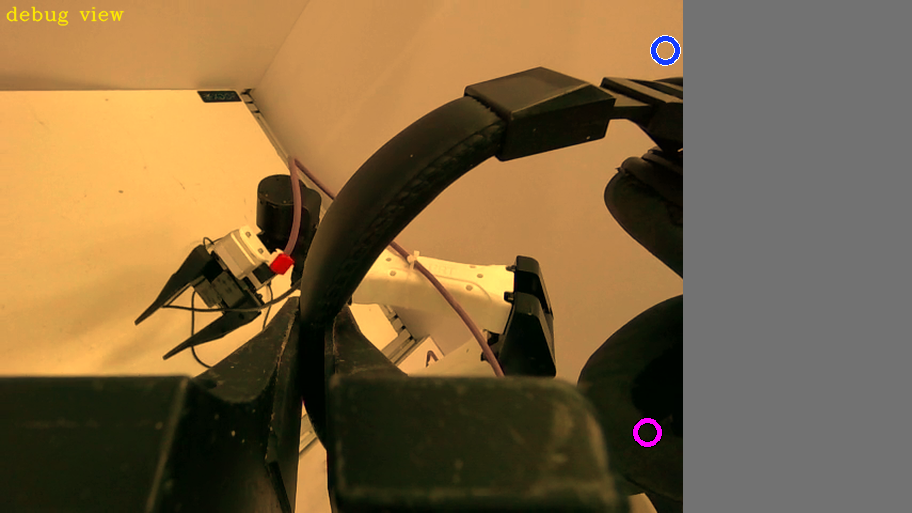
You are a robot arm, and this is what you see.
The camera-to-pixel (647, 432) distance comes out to fifteen centimetres.
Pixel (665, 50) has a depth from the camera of fifty-eight centimetres.
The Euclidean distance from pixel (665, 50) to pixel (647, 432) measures sixty-six centimetres.
